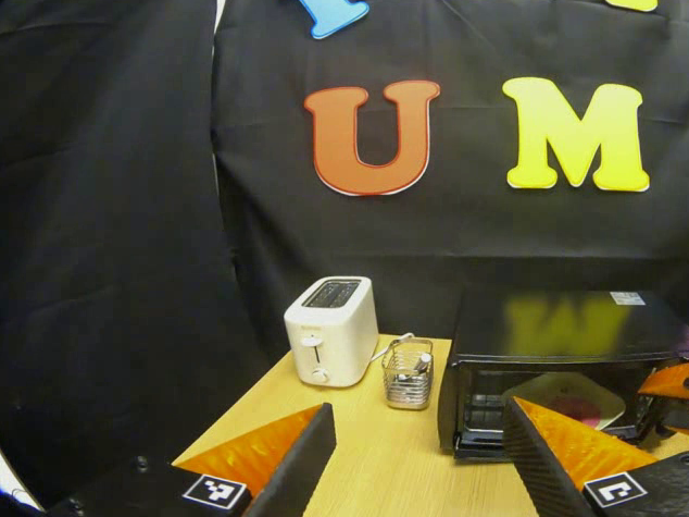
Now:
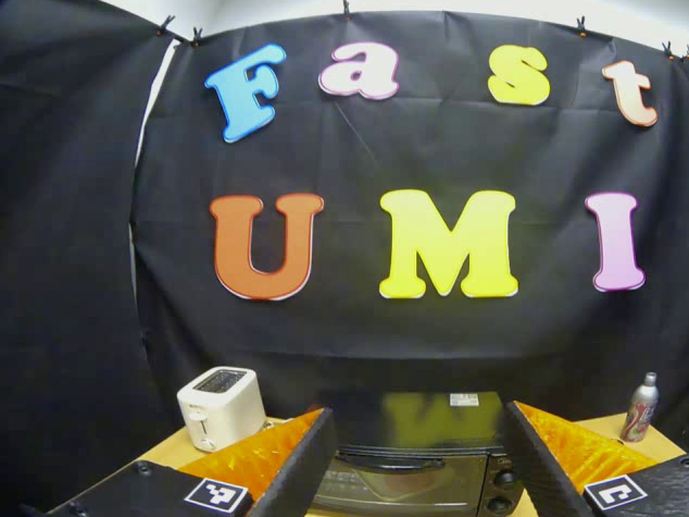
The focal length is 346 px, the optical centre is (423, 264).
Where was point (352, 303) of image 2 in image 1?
[476, 196]
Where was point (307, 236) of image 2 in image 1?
[423, 123]
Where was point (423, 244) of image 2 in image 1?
[552, 132]
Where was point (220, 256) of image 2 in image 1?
[320, 152]
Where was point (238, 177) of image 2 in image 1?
[335, 71]
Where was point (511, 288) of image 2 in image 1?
[643, 183]
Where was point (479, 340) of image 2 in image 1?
[613, 240]
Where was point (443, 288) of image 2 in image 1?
[575, 179]
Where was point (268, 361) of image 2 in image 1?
[383, 267]
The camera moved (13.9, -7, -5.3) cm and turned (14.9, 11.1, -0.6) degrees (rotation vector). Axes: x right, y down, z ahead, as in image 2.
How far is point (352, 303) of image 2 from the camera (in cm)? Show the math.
In image 1: (476, 196)
Lens distortion: too large to triangulate
Depth ≈ 76.4 cm
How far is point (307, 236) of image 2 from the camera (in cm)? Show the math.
In image 1: (423, 123)
Lens distortion: too large to triangulate
Depth ≈ 76.4 cm
